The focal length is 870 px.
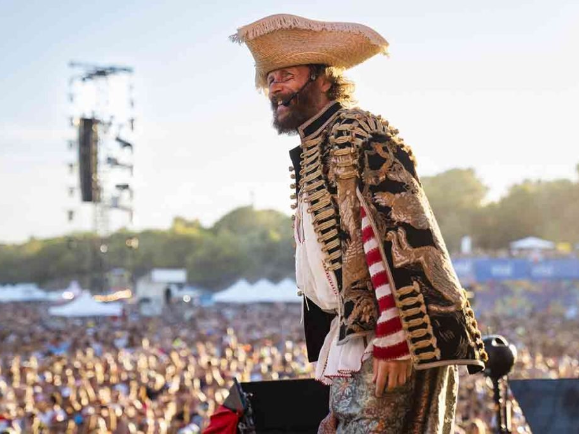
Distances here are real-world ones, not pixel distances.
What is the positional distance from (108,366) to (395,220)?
1149 centimetres

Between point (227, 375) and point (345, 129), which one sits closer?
point (345, 129)

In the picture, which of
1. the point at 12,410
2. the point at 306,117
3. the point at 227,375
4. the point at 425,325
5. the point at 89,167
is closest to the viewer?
the point at 425,325

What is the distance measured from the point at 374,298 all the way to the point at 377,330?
112 mm

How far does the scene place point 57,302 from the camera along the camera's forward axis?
58012 millimetres

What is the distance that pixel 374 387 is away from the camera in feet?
8.10

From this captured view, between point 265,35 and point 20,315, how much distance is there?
3519 cm

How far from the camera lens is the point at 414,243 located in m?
2.45

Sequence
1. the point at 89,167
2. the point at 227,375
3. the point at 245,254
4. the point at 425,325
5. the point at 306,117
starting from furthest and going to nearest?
the point at 245,254
the point at 89,167
the point at 227,375
the point at 306,117
the point at 425,325

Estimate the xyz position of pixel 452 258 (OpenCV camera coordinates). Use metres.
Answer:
(7.24, 1.86, 38.51)

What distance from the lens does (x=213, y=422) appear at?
10.3ft

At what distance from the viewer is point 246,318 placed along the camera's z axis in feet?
101

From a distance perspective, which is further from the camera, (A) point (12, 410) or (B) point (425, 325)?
(A) point (12, 410)

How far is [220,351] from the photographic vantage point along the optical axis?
1759 cm

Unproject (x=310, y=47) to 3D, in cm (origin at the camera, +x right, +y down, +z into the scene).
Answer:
(7, -54, 278)

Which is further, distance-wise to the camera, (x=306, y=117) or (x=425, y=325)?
(x=306, y=117)

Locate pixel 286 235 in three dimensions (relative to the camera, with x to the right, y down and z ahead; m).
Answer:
(-0.23, 1.64, 76.94)

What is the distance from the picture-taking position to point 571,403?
414cm

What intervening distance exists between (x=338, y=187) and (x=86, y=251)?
78.0m

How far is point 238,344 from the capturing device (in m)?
19.2

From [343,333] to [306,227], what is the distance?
399 mm

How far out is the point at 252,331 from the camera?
23.4m

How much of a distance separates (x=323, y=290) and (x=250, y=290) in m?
31.1
